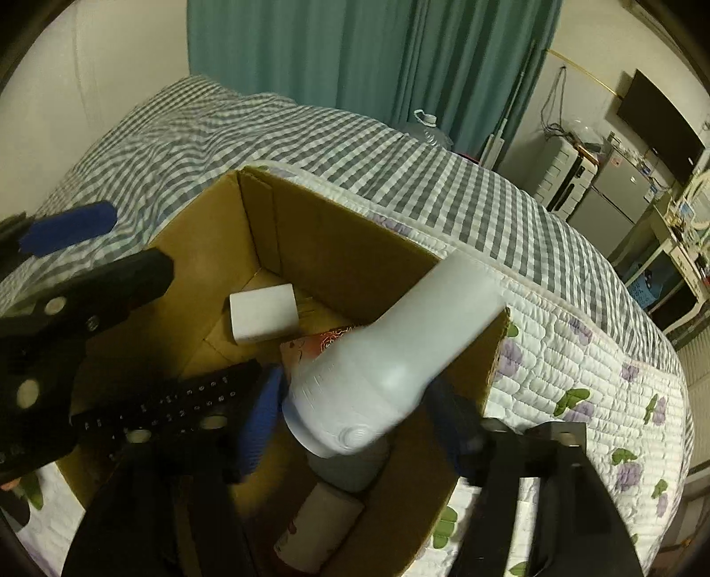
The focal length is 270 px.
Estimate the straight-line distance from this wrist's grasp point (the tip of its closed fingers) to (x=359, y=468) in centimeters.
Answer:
8.2

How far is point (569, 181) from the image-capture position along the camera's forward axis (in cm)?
106.4

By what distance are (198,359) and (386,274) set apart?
16.5cm

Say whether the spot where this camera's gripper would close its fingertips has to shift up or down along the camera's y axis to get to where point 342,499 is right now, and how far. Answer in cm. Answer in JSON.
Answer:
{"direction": "down", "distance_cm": 9.2}

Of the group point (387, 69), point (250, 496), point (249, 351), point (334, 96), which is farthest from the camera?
point (387, 69)

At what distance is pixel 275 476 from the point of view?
16.3 centimetres

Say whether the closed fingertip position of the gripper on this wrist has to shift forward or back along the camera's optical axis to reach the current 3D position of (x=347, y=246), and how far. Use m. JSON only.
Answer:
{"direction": "forward", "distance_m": 0.030}

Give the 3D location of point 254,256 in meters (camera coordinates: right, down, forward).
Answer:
(-0.086, -0.035, 0.223)

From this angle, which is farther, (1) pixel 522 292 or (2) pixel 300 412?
(1) pixel 522 292

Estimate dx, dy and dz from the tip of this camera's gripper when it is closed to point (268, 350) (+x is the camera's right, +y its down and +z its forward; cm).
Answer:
(-6.8, 0.5, 7.6)

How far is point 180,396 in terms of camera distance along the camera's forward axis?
13.8 cm

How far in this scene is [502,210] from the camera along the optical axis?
0.936 ft

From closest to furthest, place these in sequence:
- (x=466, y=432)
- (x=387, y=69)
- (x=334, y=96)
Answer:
(x=466, y=432)
(x=334, y=96)
(x=387, y=69)

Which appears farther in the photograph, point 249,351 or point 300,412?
point 249,351

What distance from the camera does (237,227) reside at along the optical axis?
0.603 feet

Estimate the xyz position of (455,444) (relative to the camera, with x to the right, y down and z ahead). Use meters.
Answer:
(0.030, 0.043, 0.069)

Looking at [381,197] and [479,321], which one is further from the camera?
[381,197]

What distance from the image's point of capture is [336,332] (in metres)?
0.212

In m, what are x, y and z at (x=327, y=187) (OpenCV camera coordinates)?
(-0.028, -0.113, 0.265)

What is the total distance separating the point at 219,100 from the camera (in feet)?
1.577

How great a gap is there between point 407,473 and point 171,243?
0.610ft

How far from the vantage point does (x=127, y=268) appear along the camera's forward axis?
0.215ft

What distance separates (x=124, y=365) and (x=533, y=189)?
184.7 cm

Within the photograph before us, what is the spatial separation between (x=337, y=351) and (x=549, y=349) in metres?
0.220

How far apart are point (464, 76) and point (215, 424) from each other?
2.130 metres

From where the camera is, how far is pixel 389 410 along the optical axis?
9.2 cm

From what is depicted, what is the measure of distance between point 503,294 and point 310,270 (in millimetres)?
170
